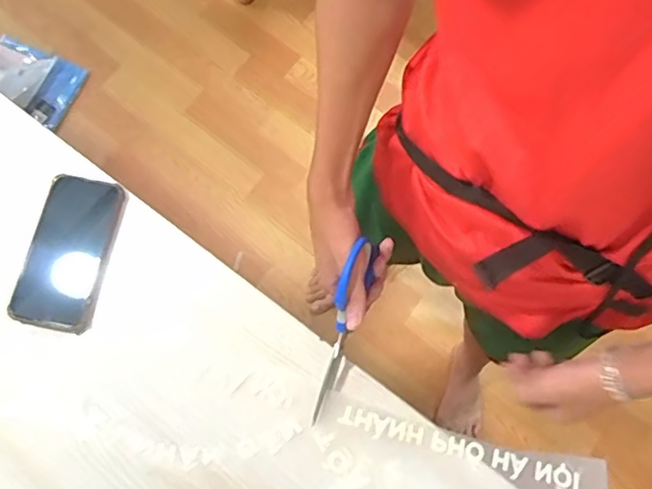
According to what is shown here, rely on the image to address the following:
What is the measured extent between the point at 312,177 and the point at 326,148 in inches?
1.29

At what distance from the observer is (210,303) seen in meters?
0.588

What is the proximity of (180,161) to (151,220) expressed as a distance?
878 millimetres

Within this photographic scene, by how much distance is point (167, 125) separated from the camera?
147.7cm

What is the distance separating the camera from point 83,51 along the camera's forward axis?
1.530 m

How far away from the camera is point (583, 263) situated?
43.7 centimetres

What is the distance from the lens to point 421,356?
4.289ft

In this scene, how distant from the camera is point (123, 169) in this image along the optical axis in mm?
1424

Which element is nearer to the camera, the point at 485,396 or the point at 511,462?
the point at 511,462

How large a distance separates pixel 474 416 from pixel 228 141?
0.915 meters

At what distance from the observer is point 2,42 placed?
153.4cm

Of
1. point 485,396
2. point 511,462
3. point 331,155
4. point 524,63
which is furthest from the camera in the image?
point 485,396

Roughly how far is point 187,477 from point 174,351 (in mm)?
124

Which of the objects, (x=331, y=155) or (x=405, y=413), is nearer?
(x=331, y=155)

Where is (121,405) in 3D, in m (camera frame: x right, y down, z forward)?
(-0.205, 0.162, 0.553)

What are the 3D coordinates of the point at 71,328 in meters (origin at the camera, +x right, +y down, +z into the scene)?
(-0.264, 0.087, 0.568)

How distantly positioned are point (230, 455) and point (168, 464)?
0.061 metres

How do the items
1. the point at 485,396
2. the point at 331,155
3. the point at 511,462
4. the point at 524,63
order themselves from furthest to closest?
the point at 485,396
the point at 511,462
the point at 331,155
the point at 524,63

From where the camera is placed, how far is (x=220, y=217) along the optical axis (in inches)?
55.99

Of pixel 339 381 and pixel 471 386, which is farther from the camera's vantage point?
pixel 471 386

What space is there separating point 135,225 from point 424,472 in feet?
1.295

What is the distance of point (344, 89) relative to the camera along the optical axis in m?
0.471

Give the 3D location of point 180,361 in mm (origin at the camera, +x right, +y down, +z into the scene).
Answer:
(-151, 121, 569)
